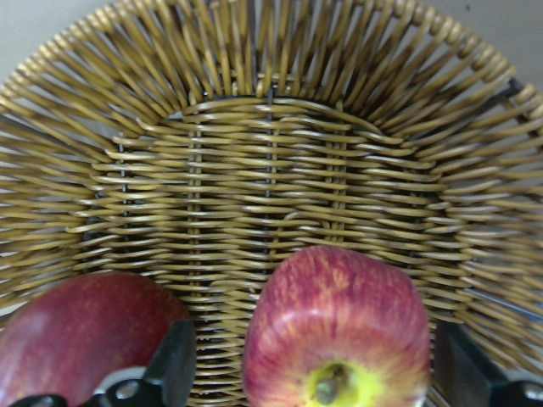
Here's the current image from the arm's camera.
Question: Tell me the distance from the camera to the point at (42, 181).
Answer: The depth at the point at (42, 181) is 18.4 centimetres.

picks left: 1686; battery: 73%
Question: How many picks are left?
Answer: 1686 picks

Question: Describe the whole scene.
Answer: A woven brown wicker basket fills most of the view, with two red apples near the bottom of the photo. The apple on the right shows its stem in a yellow patch. Dark gripper fingers reach in from the bottom edge.

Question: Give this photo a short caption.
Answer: Two red apples in a wicker basket

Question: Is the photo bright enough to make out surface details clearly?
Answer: Yes, the lighting is bright enough to show the surface details clearly.

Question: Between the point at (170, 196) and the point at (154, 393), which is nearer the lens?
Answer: Between the point at (154, 393) and the point at (170, 196), the lens is nearest to the point at (154, 393).

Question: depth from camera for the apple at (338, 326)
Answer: The estimated depth of the apple at (338, 326) from the camera is 13.2 centimetres.

